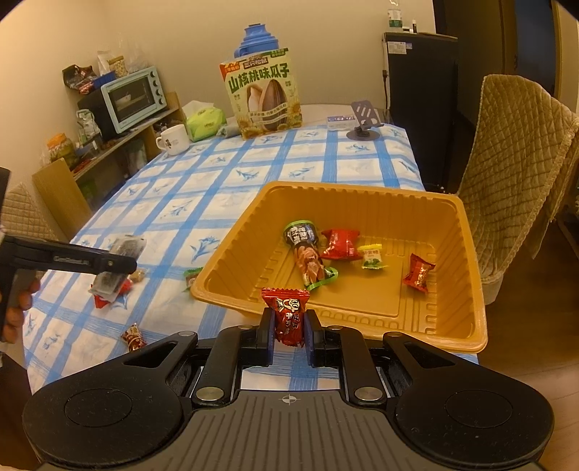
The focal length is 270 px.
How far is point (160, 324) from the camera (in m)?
0.311
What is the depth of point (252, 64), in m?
0.605
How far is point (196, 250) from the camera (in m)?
0.406
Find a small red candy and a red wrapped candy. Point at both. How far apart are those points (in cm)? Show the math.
Small red candy: pixel (135, 337), depth ≈ 28.3 cm
Red wrapped candy: pixel (288, 315), depth ≈ 13.2 cm
Gap in the image plane ≈ 20.3 cm
Depth gap = 28.3 - 13.2 = 15.1 cm
Straight-line distance = sqrt(gap in the image plane^2 + depth gap^2) = sqrt(20.3^2 + 15.1^2) = 25.3 cm
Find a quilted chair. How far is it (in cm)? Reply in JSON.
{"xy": [514, 163], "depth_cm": 54.3}
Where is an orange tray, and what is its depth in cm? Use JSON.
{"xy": [467, 254], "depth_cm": 23.3}
